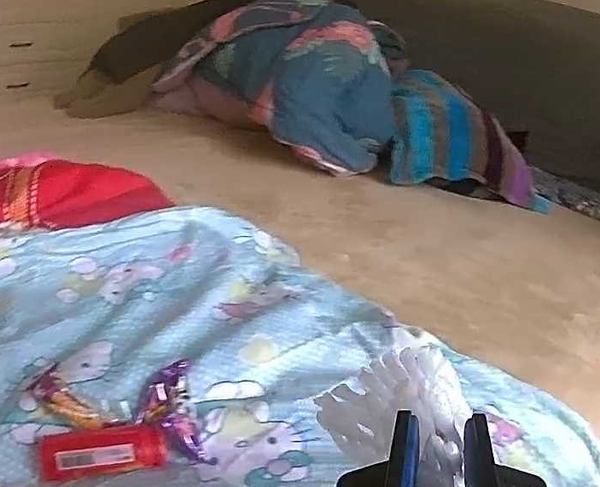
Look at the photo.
Query: Find a red tube. Give the pixel, then the depth in mm.
Result: (101, 453), 324 millimetres
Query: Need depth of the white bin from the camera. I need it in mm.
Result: can't see any white bin
Query: What's the depth to the cartoon-print blanket at (105, 285)? I need it in mm.
Result: 547
Query: What depth does the camera see the spot at pixel (488, 159) at? I need it in mm.
Result: 1144
Query: Let me know whether the spot at pixel (180, 107) is farther from the camera than 1000 millimetres. Reply YES or NO.
Result: YES
